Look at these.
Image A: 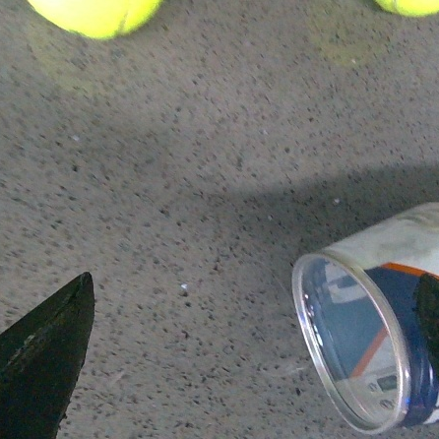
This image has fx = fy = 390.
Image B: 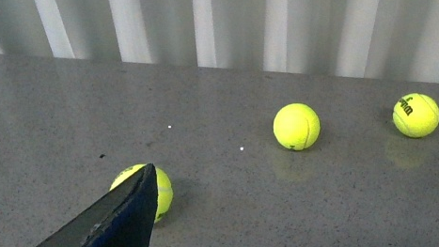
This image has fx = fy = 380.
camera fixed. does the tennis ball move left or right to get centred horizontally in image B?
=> left
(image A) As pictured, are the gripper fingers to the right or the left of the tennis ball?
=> right
